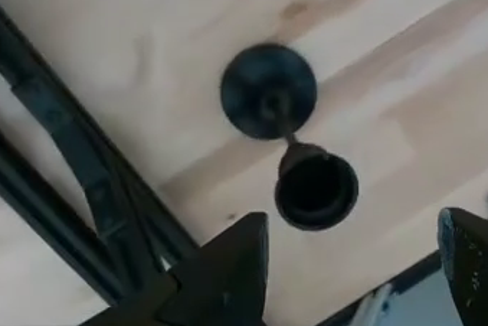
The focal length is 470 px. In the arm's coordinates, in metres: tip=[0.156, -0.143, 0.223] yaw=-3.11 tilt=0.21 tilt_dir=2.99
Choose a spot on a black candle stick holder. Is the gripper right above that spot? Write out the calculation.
Black candle stick holder: pixel (269, 81)
Where the gripper would land: (253, 48)
Gap right in the image ~ 0.009 m
Gap up in the image ~ -0.022 m
Image right, in the arm's axes = (cos(yaw), sin(yaw)) = (cos(-3.11), sin(-3.11)) = (-1.000, -0.032)
Image up, in the arm's axes = (-sin(yaw), cos(yaw)) = (0.032, -1.000)
Move = gap right * image right + gap up * image up = 0.009 * (-1.000, -0.032) + (-0.022) * (0.032, -1.000) = (-0.010, 0.022) m
Goal = tip + move = (0.156, -0.143) + (-0.010, 0.022) = (0.146, -0.121) m
Distance to move = sqrt((-0.010)**2 + 0.022**2) = 0.024 m
Lined up (within 0.02 m)? 0.024 >= 0.02, so no
